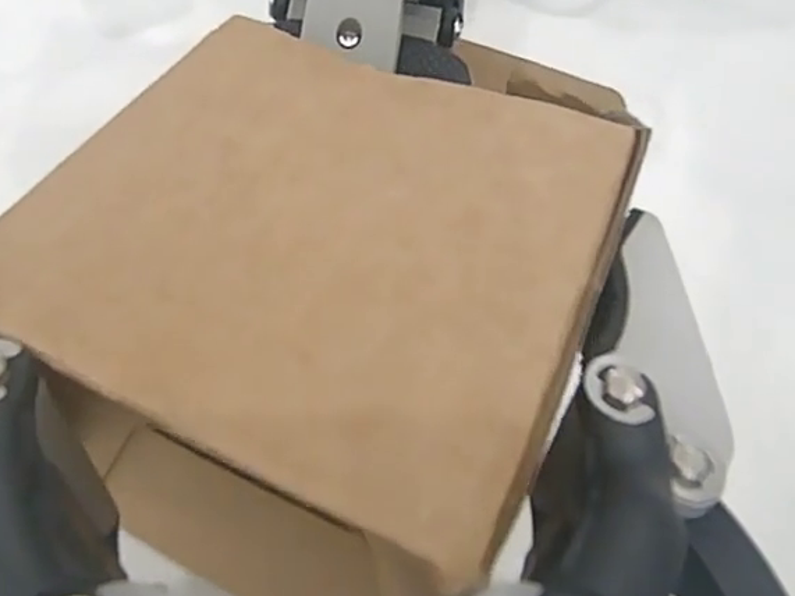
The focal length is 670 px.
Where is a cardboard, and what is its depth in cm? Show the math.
Position in the image: (308, 294)
Edges: (20, 201), (560, 400)
Size in pixels = √((560 - 20)² + (400 - 201)²) = 576 px
Actual size ≈ 8.4 cm
Distance = focal length · actual size / size in pixels = 670 · 8.4 / 576 = 9.8 cm
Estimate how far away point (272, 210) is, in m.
0.099
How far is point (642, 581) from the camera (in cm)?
6.8
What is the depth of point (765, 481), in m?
0.158
